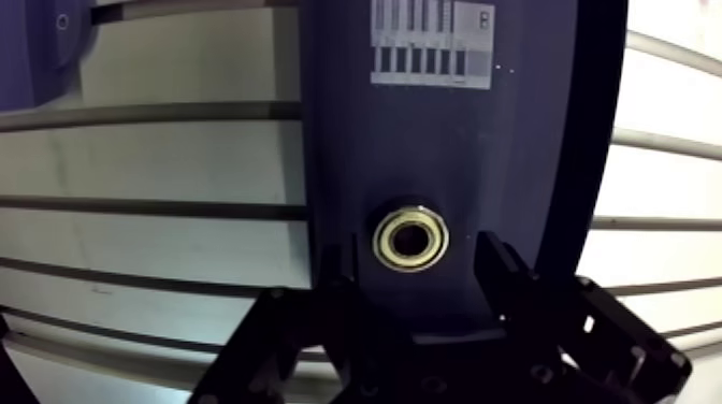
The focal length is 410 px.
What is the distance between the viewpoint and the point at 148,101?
172 millimetres

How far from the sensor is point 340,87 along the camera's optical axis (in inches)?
6.38

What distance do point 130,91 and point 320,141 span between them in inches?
3.71

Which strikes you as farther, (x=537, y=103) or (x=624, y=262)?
(x=624, y=262)

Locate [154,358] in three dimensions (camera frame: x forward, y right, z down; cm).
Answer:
(25.2, -13.3, 10.6)

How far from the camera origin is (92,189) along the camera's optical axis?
19.3 centimetres

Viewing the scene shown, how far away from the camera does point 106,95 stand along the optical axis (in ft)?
0.557

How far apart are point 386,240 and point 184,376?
17.8 centimetres

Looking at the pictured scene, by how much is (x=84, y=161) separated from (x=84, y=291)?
96 mm

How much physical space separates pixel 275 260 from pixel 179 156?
72 millimetres

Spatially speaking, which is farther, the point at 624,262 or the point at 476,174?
the point at 624,262

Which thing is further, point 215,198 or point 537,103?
point 215,198

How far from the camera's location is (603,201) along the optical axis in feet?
0.625

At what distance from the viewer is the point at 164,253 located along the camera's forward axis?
210 millimetres

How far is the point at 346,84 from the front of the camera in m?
0.162

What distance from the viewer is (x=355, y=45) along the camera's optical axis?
0.154 m

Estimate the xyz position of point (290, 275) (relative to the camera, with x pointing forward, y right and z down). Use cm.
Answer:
(21.4, -2.9, 3.6)

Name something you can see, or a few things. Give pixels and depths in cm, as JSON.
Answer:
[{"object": "printed label", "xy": [433, 44], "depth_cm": 15.4}, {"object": "bearing", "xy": [410, 239], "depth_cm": 18.4}, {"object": "dark holder block", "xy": [461, 150], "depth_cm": 17.4}]
